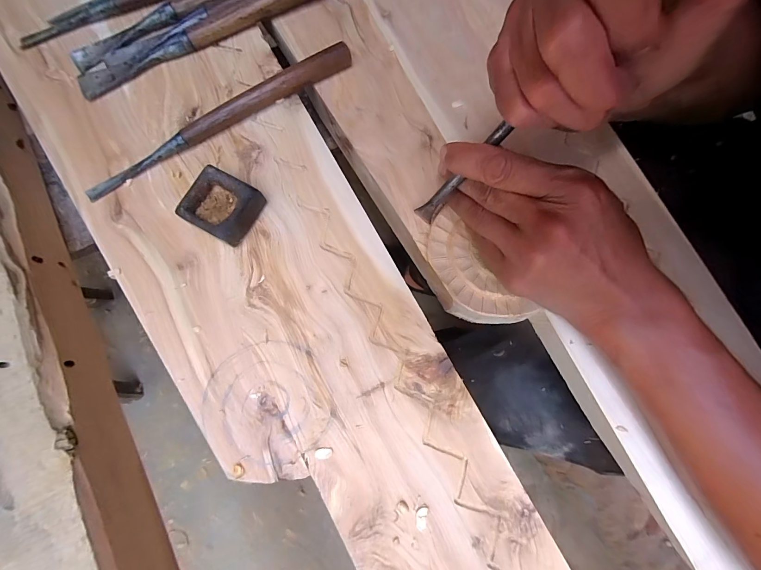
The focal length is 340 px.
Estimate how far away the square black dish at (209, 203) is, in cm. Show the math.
Edges: (190, 186), (254, 224)
Actual size: about 5.8 cm
Apparent size = sqrt((254 - 190)^2 + (224 - 186)^2) = 74 px
Depth = focal length * actual size / apparent size = 340 * 5.8 / 74 = 26.6 cm
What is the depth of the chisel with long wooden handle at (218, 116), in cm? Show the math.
Edges: (87, 190), (350, 50)
Actual size: about 25.0 cm
Apparent size = sqrt((350 - 87)^2 + (190 - 50)^2) = 298 px
Depth = focal length * actual size / apparent size = 340 * 25.0 / 298 = 28.5 cm
